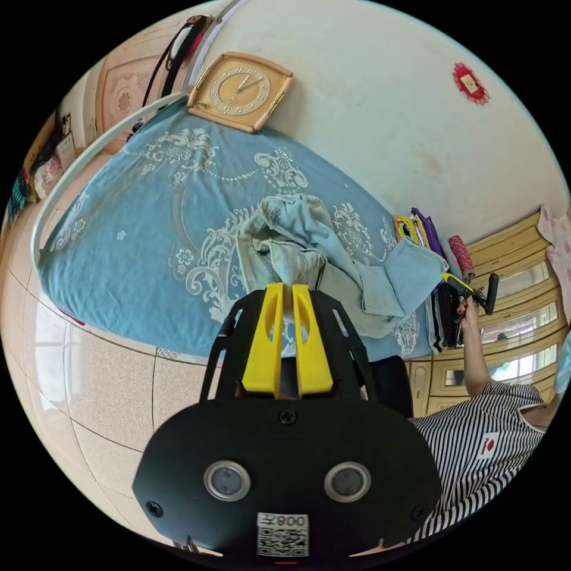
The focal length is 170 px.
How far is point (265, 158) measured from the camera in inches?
22.19

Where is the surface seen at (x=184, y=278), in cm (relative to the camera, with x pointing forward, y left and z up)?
(33.9, 23.2, 2.9)

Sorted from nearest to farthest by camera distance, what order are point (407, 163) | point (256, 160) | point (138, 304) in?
point (138, 304) < point (256, 160) < point (407, 163)

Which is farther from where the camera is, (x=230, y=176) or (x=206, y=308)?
(x=230, y=176)

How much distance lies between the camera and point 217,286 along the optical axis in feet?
1.226

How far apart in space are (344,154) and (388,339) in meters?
1.018

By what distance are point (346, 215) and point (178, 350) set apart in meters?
0.828

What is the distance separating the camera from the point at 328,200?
0.683 metres

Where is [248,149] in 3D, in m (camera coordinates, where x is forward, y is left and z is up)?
(0.532, 0.156, 0.577)

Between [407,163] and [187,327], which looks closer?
[187,327]

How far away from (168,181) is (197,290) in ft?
1.149

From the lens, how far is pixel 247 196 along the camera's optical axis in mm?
478

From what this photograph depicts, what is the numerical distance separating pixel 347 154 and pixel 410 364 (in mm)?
2112

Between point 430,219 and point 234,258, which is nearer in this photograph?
point 234,258

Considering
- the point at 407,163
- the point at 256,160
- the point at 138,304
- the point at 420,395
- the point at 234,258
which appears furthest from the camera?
the point at 420,395

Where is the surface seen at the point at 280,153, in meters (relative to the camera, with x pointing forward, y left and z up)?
(0.615, 0.030, 0.628)

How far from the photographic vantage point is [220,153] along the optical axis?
462 millimetres

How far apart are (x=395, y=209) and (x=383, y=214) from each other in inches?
7.29

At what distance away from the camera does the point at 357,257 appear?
0.674 meters

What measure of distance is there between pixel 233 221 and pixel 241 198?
0.314ft

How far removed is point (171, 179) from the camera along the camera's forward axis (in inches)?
14.17

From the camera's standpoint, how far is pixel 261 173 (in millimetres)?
531

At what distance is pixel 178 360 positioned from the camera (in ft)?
2.414
